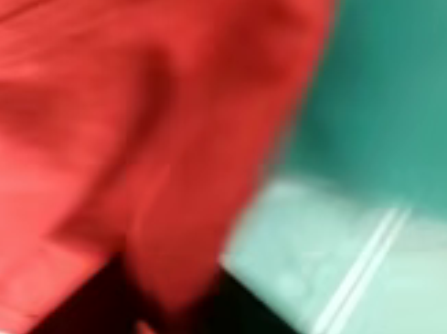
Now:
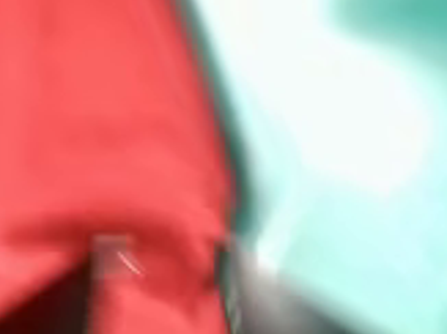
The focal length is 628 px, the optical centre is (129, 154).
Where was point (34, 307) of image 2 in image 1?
on the gripper
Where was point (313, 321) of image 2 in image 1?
on the gripper
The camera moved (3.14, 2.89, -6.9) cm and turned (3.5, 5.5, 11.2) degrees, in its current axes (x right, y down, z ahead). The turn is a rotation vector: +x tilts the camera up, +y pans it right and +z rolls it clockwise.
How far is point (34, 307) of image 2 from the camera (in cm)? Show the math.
Same point in image 1: it moves with the camera, so can't triangulate
Depth ≈ 12.4 cm
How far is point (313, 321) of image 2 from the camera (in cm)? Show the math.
Same point in image 1: it moves with the camera, so can't triangulate
Depth ≈ 11.3 cm
